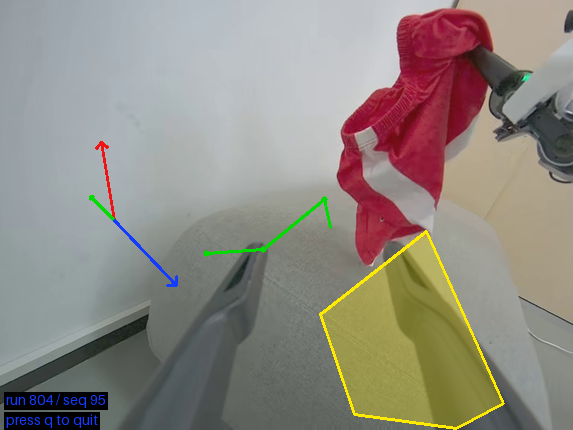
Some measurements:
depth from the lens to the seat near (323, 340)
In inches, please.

12.9 inches.

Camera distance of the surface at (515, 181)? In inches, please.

42.4 inches.

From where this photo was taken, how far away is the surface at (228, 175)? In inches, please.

25.3 inches.

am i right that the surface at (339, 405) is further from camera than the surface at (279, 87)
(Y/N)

N.

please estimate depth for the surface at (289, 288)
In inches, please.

14.6 inches.

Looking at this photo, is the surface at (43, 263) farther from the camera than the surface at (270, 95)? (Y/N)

N.

